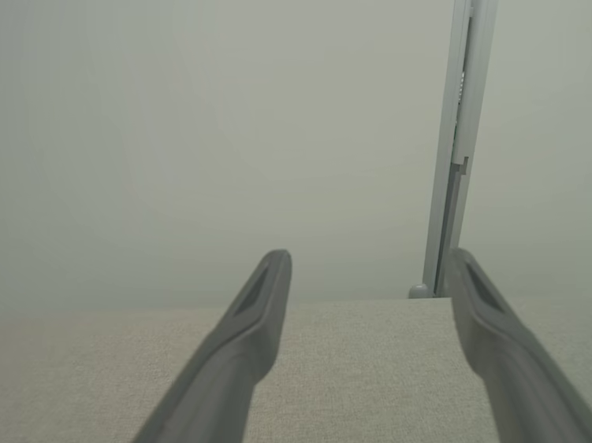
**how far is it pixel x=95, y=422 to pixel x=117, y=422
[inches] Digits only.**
0.6

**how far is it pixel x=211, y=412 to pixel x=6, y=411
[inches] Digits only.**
13.2

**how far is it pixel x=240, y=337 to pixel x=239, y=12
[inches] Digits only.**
25.3

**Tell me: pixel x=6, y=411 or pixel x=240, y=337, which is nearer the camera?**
pixel x=240, y=337

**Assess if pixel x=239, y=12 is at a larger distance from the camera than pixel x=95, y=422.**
Yes

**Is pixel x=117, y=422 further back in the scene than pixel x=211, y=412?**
Yes

